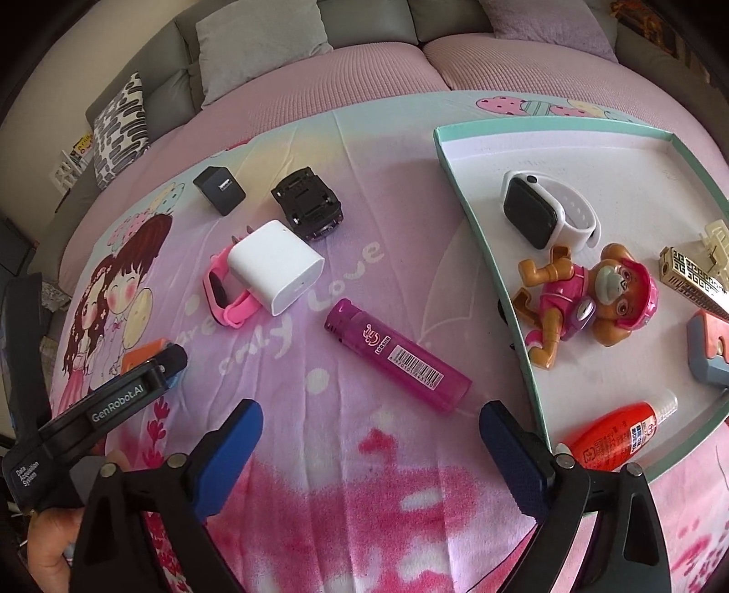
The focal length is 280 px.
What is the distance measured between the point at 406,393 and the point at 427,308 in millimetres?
45

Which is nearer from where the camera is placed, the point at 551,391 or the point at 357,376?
the point at 551,391

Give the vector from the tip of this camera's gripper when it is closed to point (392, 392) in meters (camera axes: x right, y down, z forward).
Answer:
(0.010, -0.003, 0.002)

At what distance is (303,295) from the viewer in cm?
16.9

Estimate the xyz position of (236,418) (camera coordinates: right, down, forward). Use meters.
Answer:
(-0.048, 0.035, 0.090)

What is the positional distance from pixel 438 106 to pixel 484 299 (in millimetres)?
225

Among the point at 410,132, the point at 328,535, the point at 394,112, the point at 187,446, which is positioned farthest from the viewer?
the point at 394,112

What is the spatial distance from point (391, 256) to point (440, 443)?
10.5 cm

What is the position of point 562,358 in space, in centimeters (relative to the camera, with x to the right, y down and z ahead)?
(9.4, 1.7, 11.2)

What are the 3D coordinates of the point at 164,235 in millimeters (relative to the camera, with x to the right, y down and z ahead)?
(-239, -101, 251)

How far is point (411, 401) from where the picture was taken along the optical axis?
0.127 m

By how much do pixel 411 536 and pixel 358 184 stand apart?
0.223 metres

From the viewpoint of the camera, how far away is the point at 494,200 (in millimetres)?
154

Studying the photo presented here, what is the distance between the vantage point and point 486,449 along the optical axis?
0.360 feet

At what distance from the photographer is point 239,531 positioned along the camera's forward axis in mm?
117

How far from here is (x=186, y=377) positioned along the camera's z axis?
169 millimetres

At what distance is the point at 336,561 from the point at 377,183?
0.237 meters

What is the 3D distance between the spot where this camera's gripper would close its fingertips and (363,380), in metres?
0.012

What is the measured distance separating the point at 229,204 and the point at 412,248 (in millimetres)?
182

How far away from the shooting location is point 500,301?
0.437ft

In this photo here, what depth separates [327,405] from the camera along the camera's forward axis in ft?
0.451

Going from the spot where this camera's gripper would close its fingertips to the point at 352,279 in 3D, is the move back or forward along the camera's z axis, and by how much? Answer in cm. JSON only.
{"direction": "forward", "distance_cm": 3.4}

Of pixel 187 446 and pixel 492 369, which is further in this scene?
pixel 187 446

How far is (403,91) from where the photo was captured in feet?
0.957

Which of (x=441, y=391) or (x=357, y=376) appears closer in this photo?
(x=441, y=391)

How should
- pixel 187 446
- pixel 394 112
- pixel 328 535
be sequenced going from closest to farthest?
pixel 328 535 → pixel 187 446 → pixel 394 112

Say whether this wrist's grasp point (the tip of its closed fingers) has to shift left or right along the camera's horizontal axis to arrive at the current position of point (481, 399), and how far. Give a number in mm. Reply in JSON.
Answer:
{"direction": "right", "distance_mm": 51}
